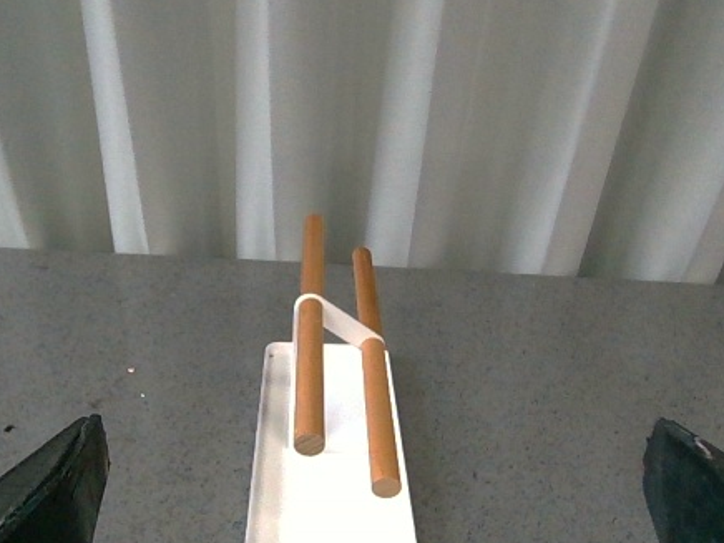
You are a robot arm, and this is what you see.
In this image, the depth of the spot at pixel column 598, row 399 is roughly 56.7 cm.
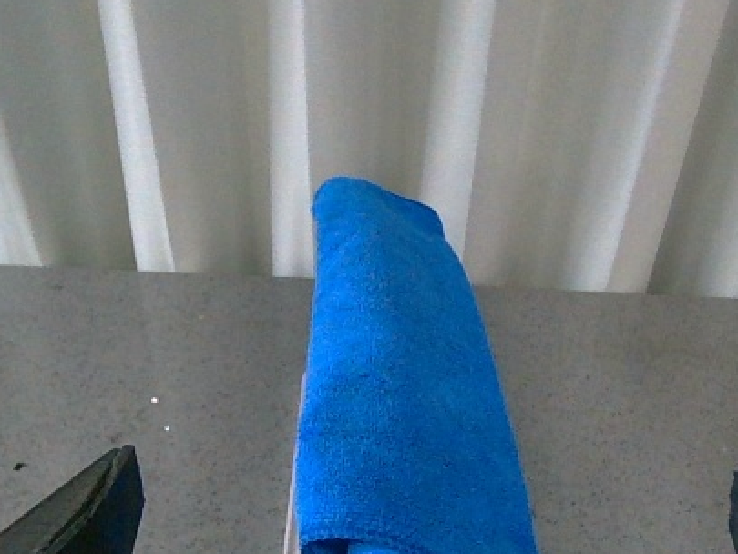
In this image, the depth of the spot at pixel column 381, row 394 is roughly 33.5 cm.
